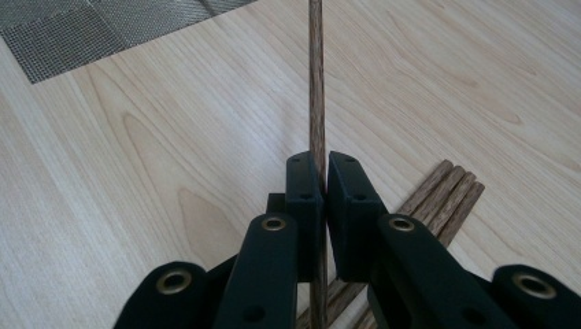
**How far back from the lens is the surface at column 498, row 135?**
21.2 centimetres

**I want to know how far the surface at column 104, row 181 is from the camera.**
15.2 centimetres

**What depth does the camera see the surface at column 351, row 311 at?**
14.0 centimetres

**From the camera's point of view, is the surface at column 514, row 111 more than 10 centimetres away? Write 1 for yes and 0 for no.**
1

